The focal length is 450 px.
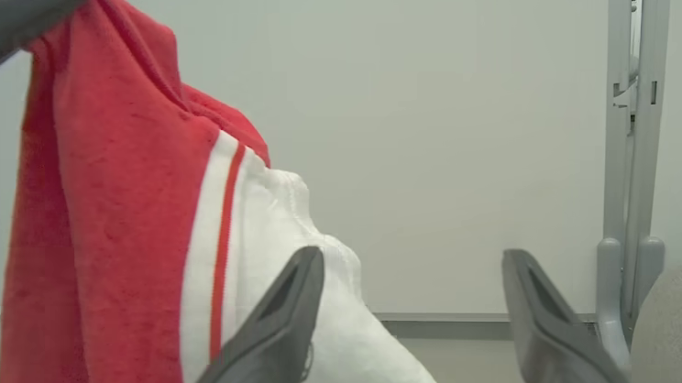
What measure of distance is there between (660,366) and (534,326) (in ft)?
1.485

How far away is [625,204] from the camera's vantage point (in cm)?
70.4

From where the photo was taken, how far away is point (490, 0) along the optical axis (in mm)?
688

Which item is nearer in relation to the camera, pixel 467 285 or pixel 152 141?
pixel 152 141

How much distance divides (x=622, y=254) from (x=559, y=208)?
137 mm

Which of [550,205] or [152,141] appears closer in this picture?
[152,141]

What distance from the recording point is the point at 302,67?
0.825 m

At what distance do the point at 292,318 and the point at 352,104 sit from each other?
74.9cm

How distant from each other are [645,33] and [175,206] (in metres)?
0.738

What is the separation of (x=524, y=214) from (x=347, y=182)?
0.332 meters

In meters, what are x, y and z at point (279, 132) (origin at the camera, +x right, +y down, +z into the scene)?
(-0.114, -0.110, 0.880)

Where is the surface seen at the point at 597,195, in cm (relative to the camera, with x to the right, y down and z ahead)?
(43.3, 0.6, 71.7)

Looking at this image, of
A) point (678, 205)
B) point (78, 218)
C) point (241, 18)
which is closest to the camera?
point (78, 218)

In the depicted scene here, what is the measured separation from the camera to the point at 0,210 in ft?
2.484

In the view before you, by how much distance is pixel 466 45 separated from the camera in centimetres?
72.0

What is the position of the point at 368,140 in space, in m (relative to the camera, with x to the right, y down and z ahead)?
(0.050, -0.091, 0.826)

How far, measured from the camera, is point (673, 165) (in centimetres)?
66.0

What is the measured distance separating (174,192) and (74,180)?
2.6cm

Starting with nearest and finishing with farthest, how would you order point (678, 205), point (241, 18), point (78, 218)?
1. point (78, 218)
2. point (678, 205)
3. point (241, 18)

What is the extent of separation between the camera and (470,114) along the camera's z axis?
0.751 metres

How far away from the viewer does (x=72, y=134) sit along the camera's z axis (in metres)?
0.137

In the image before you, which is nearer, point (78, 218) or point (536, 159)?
point (78, 218)

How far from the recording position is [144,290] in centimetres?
13.0
